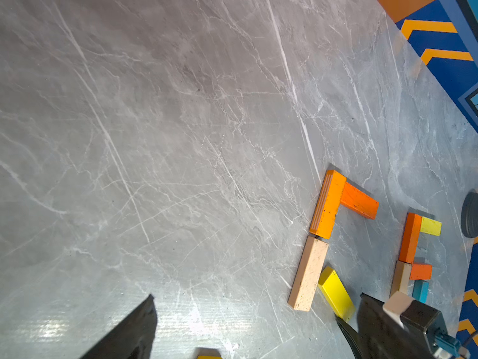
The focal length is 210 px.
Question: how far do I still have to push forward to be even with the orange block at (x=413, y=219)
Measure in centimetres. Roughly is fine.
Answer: 28 cm.

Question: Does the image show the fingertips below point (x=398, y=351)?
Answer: No.

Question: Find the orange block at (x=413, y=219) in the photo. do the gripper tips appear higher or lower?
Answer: Lower.

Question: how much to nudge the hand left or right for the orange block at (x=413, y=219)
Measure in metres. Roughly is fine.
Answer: Right 0.30 m.

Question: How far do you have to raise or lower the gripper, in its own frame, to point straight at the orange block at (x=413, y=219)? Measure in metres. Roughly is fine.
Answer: Down 0.15 m.

